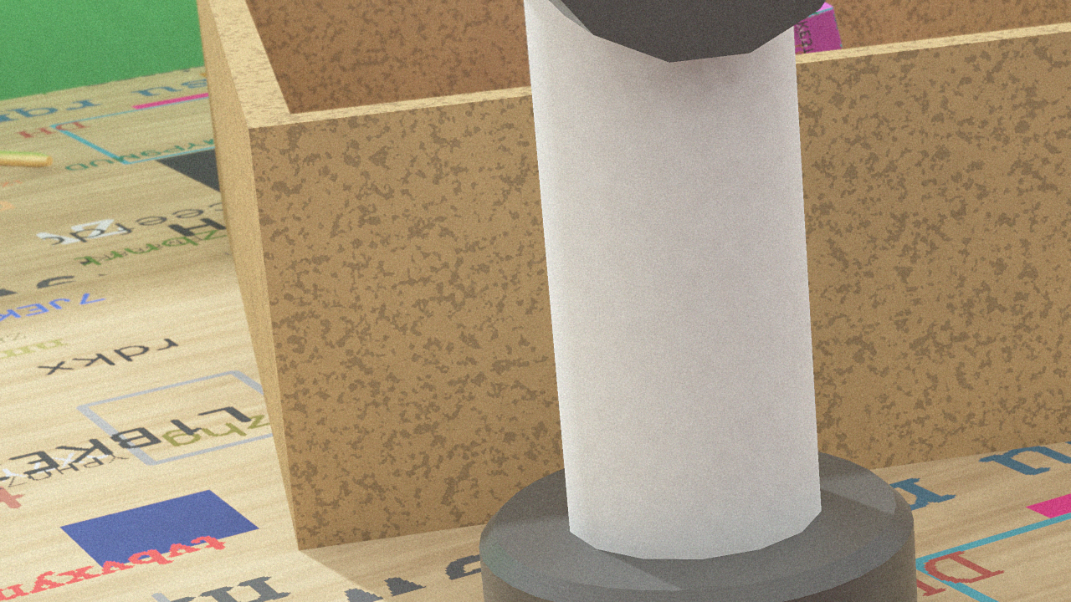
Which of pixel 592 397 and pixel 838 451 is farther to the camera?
pixel 838 451

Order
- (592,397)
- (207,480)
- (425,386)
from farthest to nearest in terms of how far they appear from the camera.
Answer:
(207,480)
(425,386)
(592,397)

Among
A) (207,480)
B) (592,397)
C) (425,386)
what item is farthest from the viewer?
(207,480)

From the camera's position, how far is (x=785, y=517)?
23.37 inches

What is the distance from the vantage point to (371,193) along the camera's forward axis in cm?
68.6

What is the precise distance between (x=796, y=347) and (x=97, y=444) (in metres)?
0.302

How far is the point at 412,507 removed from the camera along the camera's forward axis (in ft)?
2.336

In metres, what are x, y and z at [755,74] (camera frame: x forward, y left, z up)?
(0.564, -0.049, 0.050)

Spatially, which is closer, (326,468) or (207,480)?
(326,468)

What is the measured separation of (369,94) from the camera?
3.524 feet

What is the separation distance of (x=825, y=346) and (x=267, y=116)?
0.554 ft

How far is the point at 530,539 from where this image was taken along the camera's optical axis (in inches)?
23.94

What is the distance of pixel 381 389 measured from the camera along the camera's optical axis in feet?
2.301

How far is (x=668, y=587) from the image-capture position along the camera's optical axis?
573 millimetres

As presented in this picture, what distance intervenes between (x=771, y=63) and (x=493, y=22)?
517mm

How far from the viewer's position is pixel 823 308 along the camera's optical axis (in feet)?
2.352

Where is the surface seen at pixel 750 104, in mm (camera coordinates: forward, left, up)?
(564, -47, 43)

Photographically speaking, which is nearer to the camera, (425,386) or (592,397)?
(592,397)

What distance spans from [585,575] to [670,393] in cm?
4.6

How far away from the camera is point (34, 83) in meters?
1.462

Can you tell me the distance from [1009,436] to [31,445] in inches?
12.13

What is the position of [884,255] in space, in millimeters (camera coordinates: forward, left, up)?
(716, -98, 13)
